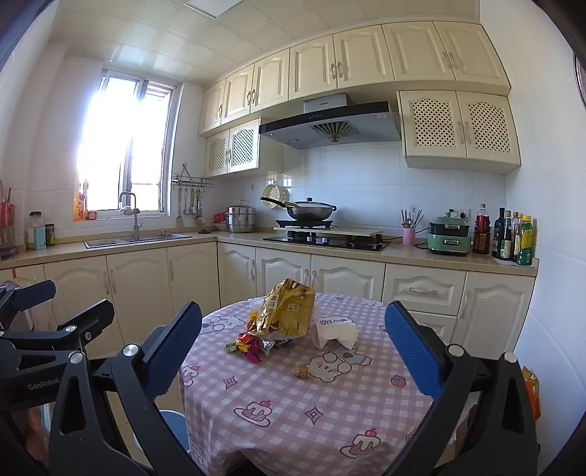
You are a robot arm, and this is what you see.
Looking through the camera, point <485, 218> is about 95.2 cm away.
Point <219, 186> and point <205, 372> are 221.4 cm apart.
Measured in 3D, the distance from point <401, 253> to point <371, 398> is 90.0 cm.
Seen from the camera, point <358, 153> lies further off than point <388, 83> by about 57.5 cm.
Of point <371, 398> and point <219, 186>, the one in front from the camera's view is point <371, 398>.
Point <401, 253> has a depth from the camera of 103.7 cm.
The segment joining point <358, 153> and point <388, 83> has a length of 64.0 cm.
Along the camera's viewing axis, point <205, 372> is 31.6 cm out.
